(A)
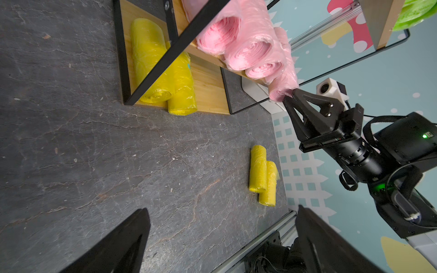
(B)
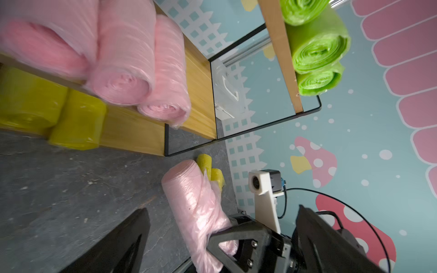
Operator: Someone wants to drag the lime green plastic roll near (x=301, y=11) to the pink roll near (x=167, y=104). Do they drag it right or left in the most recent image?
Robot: Left.
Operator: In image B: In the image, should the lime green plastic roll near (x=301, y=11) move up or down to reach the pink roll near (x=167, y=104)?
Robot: Down.
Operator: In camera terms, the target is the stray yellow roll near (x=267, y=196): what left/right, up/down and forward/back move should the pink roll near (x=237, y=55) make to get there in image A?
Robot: 0.121 m right, then 0.266 m down, then 0.270 m forward.
